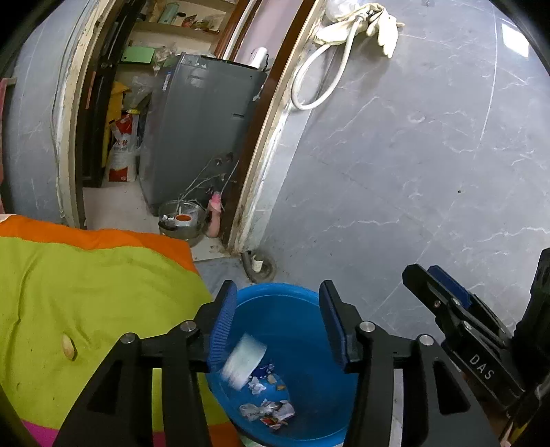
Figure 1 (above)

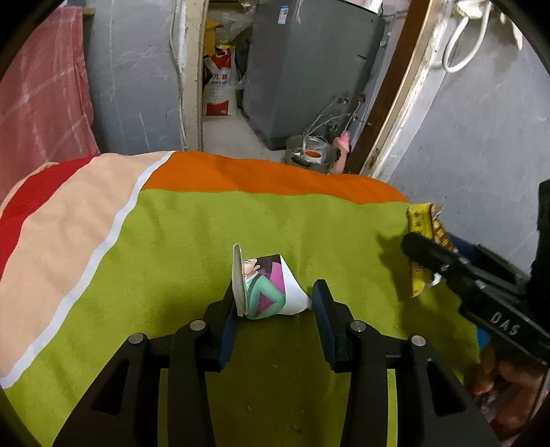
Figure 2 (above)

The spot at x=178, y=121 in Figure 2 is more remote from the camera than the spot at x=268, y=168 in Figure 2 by 0.241 m.
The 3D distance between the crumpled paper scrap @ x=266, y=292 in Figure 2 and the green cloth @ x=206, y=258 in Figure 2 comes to 0.042 m.
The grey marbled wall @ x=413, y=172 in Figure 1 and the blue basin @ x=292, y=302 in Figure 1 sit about 0.469 m from each other.
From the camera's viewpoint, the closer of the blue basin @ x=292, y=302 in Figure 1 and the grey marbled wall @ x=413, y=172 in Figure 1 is the blue basin.
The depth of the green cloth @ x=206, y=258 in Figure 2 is 0.119 m.
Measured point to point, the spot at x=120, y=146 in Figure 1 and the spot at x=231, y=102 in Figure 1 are 0.831 m apart.
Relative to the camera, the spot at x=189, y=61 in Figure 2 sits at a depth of 0.319 m.
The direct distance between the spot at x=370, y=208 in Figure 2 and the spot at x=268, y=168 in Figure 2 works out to 0.106 m.
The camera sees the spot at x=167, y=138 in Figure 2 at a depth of 0.451 m.
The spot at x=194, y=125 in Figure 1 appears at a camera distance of 0.861 m.
